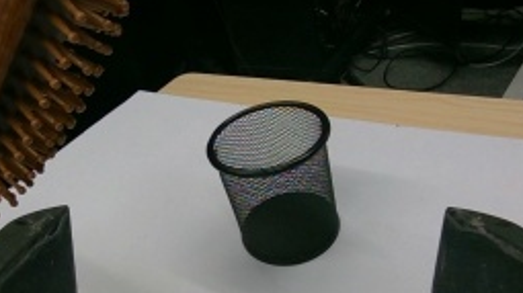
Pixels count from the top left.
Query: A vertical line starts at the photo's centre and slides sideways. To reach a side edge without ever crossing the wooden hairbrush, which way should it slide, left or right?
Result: Right
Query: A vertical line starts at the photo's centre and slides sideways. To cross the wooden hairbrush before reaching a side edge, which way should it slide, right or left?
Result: Left
